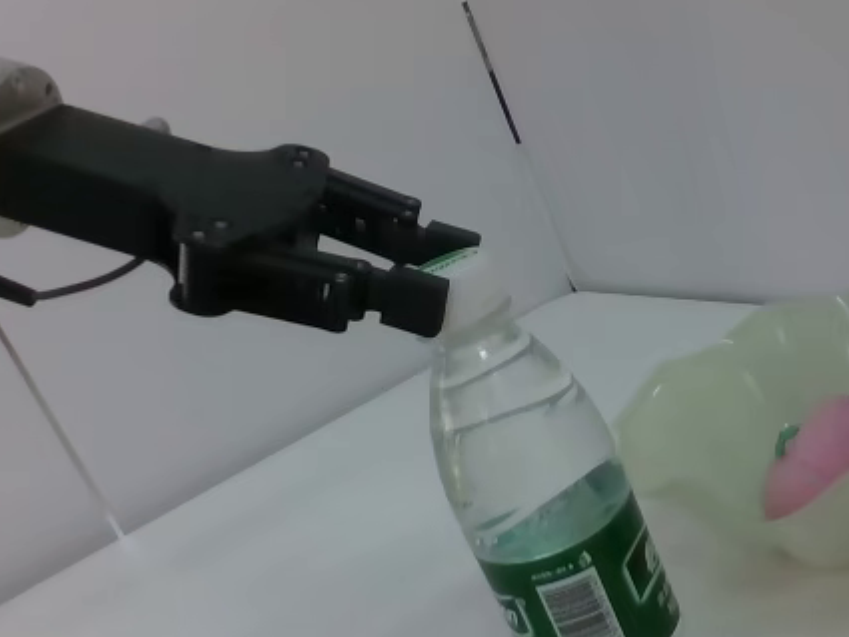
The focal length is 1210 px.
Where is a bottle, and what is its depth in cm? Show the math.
Location: (544, 504)
Edges: (461, 526), (619, 463)
Span in pixels = √((619 - 461)² + (526 - 463)²) = 170 px
Actual span ≈ 5.7 cm
Distance from the camera = focal length × actual span / span in pixels = 1210 × 5.7 / 170 = 40.6 cm
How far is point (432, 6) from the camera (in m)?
0.89
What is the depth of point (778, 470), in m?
0.49
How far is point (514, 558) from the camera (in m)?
0.40
